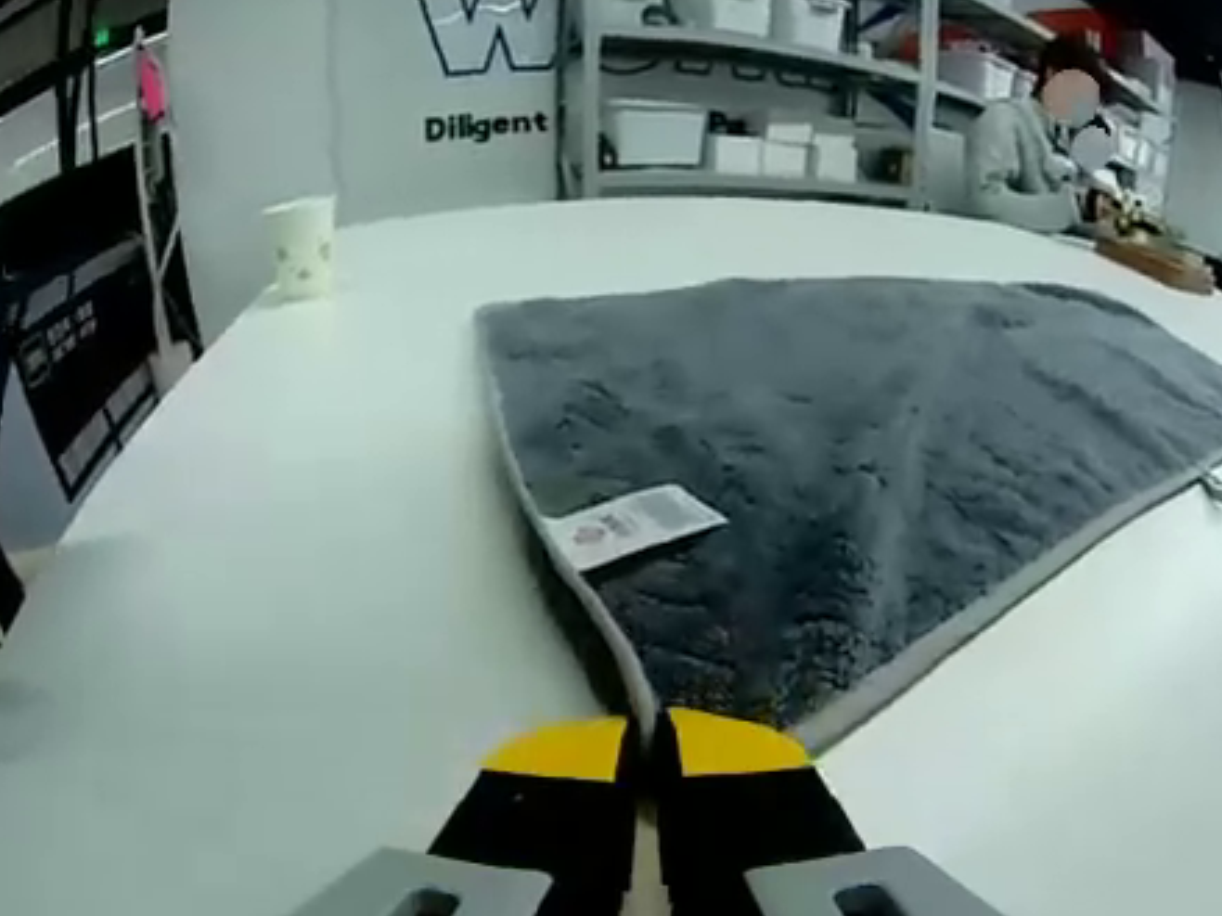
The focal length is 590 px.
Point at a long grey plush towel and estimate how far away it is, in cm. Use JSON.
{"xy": [914, 446], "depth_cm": 23.0}
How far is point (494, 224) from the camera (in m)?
0.73
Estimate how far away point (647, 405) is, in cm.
25.4
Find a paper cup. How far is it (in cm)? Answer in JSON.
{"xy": [302, 229], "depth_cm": 41.2}
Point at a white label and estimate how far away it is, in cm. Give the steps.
Pixel: (641, 522)
Endpoints: (560, 548), (697, 500)
Span in the image = sqrt((697 - 560)**2 + (548 - 500)**2) = 145 px
True span ~ 4.8 cm
Depth = focal length * true span / span in the image = 590 * 4.8 / 145 = 19.5 cm
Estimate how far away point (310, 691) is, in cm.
13.1
